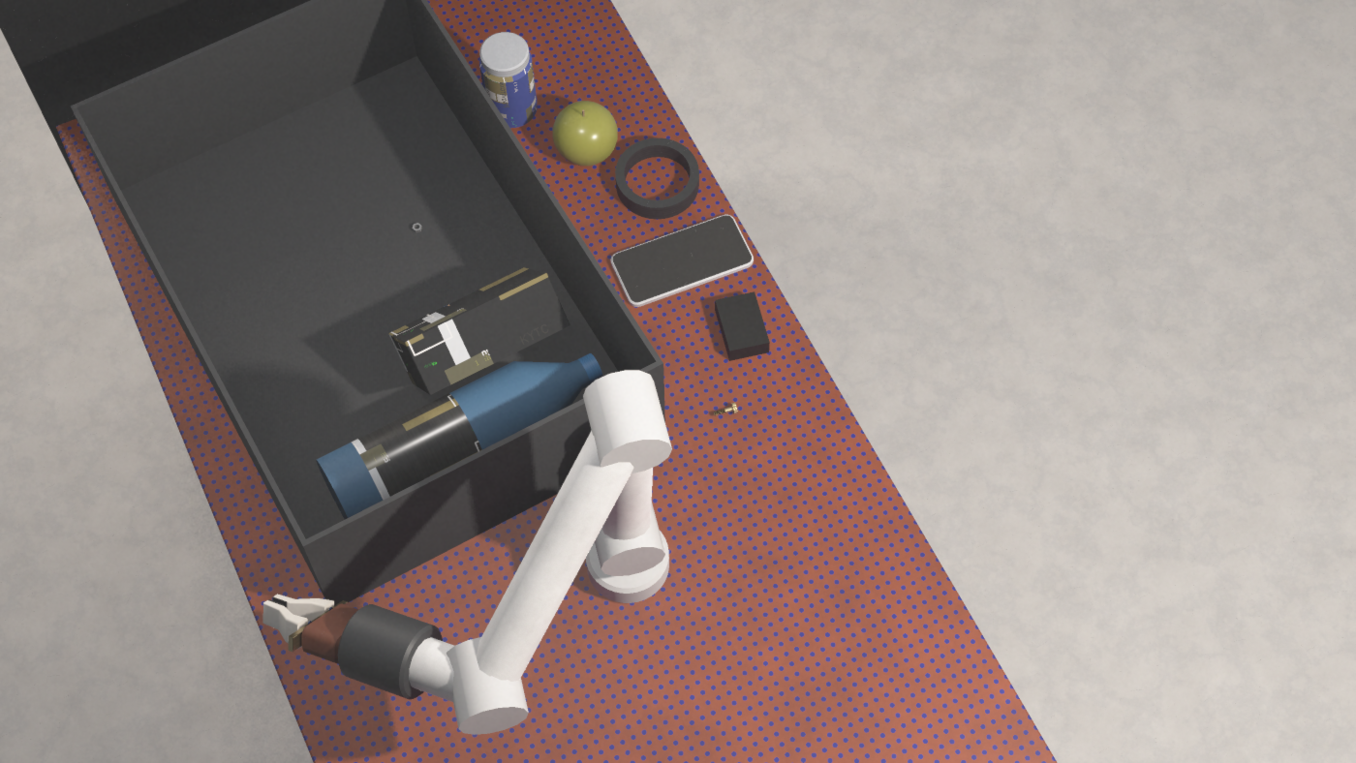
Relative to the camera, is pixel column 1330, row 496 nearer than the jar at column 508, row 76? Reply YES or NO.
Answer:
NO
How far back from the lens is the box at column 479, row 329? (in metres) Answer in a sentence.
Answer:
I'd say 2.11 metres.
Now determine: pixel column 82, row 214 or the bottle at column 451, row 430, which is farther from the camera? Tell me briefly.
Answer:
Pixel column 82, row 214.
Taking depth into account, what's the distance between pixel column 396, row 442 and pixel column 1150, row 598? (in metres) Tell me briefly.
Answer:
1.20 metres or so.
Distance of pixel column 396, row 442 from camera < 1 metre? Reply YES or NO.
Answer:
NO
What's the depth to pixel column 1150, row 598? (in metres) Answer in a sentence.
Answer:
It's 2.77 metres away.
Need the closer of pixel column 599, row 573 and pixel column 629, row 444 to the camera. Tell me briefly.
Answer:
Should be pixel column 629, row 444.
